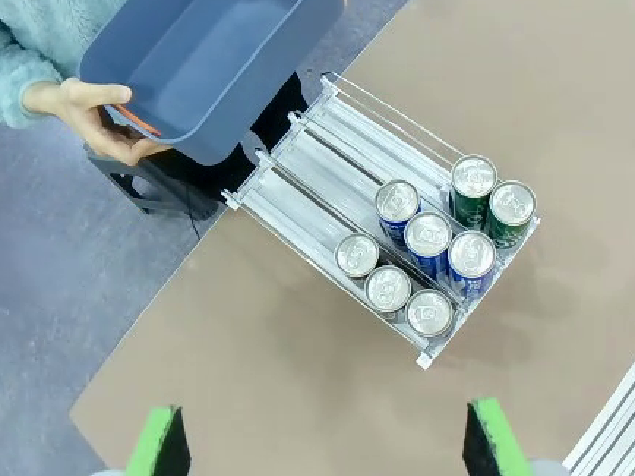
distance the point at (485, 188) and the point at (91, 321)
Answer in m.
Straight line: 1.647 m.
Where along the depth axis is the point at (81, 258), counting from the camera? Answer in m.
Around 1.893 m.
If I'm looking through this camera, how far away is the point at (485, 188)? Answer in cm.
The depth is 55.8 cm.
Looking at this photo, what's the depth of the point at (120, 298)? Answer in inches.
Roughly 71.0 in from the viewpoint.
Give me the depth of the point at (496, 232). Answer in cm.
About 58.4 cm.
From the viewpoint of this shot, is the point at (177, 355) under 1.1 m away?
Yes
